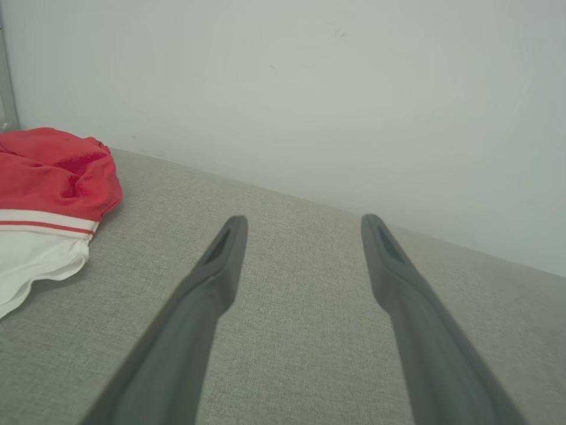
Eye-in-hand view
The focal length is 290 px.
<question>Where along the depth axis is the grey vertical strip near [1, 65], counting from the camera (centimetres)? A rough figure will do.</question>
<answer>62 cm</answer>
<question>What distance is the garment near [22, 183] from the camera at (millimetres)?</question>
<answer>276 mm</answer>
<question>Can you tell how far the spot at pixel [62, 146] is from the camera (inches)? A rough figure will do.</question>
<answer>13 in</answer>
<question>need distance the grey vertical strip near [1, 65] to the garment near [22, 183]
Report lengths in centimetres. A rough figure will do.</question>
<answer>57 cm</answer>
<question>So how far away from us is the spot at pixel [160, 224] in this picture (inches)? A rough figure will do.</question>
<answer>13 in</answer>
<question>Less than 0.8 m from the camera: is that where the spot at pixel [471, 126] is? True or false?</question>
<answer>True</answer>
